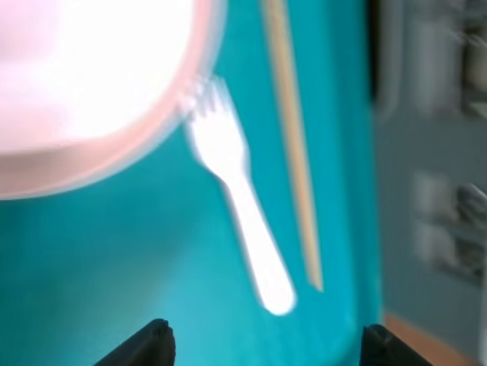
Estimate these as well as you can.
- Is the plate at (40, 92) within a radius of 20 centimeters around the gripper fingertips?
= yes
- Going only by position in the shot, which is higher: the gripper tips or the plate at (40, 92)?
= the plate at (40, 92)
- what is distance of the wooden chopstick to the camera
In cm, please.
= 23.2
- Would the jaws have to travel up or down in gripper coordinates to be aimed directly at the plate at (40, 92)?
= up
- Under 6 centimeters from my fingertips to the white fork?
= no
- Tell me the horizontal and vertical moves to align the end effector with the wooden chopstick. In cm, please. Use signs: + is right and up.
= +1.6, +0.1
